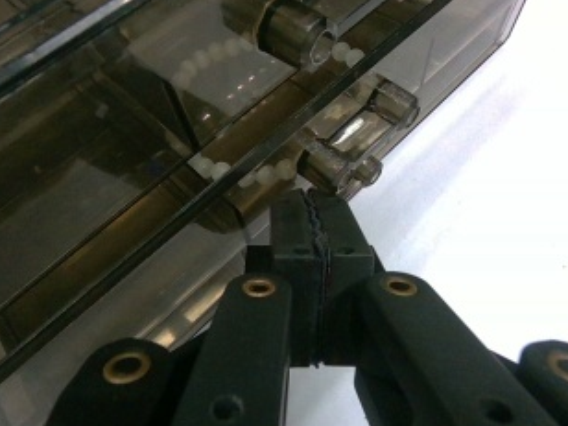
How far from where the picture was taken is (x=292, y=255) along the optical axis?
0.246 ft

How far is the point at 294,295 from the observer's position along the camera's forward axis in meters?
0.075

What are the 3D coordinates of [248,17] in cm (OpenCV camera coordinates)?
(-0.6, -3.5, 7.1)

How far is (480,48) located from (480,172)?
0.170 ft

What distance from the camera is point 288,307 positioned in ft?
0.214

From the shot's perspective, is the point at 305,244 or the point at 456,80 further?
the point at 456,80

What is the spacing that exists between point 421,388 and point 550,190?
12.5cm

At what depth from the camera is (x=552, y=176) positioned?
0.149 m

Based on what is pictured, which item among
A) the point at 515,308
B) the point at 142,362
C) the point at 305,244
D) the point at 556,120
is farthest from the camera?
the point at 556,120

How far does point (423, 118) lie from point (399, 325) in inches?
4.85

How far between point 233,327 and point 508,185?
0.422ft

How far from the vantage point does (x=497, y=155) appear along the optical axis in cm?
15.5

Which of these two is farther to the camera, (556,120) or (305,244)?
(556,120)

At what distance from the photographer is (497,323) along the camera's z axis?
127 mm

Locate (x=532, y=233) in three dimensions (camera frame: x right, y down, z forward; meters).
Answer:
(0.085, 0.007, 0.140)

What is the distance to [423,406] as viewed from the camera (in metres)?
0.052

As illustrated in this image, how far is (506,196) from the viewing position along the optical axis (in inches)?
5.79
